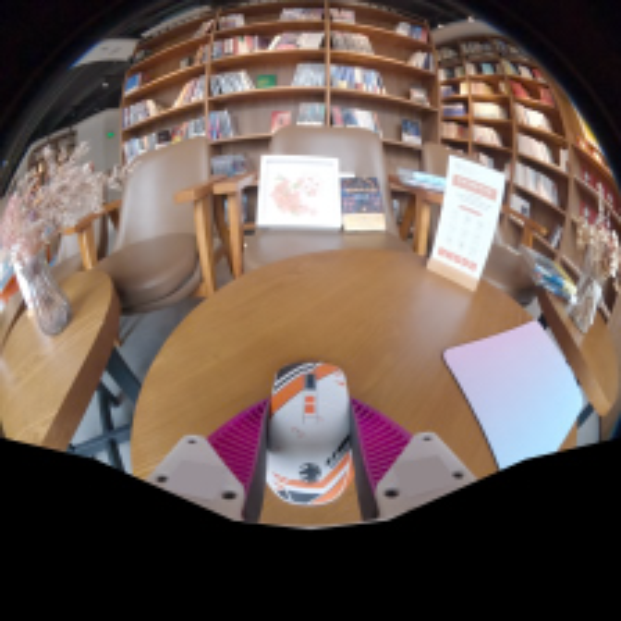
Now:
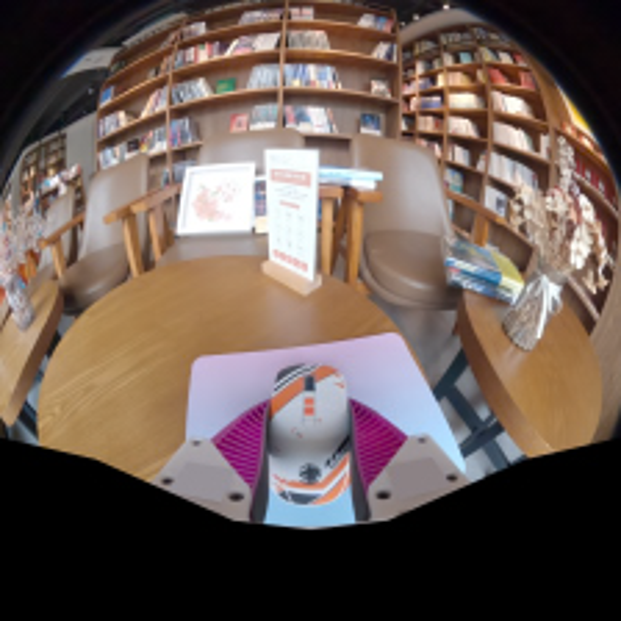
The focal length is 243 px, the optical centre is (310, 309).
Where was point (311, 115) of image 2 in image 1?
[358, 117]
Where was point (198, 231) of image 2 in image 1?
[280, 224]
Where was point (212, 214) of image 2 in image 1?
[294, 207]
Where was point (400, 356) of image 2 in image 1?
[544, 336]
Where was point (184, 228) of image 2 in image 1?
[264, 220]
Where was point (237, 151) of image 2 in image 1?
[314, 145]
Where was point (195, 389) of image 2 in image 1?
[460, 379]
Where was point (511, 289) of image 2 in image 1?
[569, 291]
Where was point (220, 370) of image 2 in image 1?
[467, 357]
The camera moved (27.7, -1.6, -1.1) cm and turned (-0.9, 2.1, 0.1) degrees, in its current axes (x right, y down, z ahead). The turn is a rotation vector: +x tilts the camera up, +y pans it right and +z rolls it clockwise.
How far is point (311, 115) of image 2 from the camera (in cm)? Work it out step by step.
Same point in image 1: (358, 117)
Lens distortion: too large to triangulate
Depth ≈ 126.1 cm
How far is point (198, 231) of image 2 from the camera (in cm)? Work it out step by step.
Same point in image 1: (280, 224)
Lens distortion: too large to triangulate
Depth ≈ 78.2 cm
